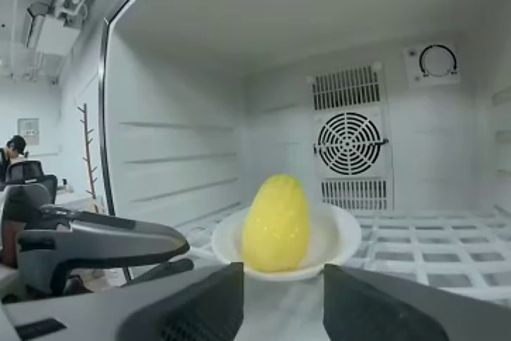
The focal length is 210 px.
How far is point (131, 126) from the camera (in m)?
0.194
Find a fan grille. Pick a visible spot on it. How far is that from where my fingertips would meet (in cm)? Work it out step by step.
Where the fingertips would meet: at (267, 258), depth ≈ 10.7 cm
Fan grille: at (351, 141), depth ≈ 26.7 cm
Ahead = object depth - fingertip depth = 26.7 - 10.7 = 16.0 cm
Right of the fingertips ≈ 9.9 cm
Down from the fingertips ≈ -7.5 cm
Distance = √(ahead² + right² + down²) = √(16.0² + 9.9² + (-7.5)²) = 20.3 cm
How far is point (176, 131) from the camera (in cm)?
24.2
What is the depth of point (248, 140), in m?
0.345
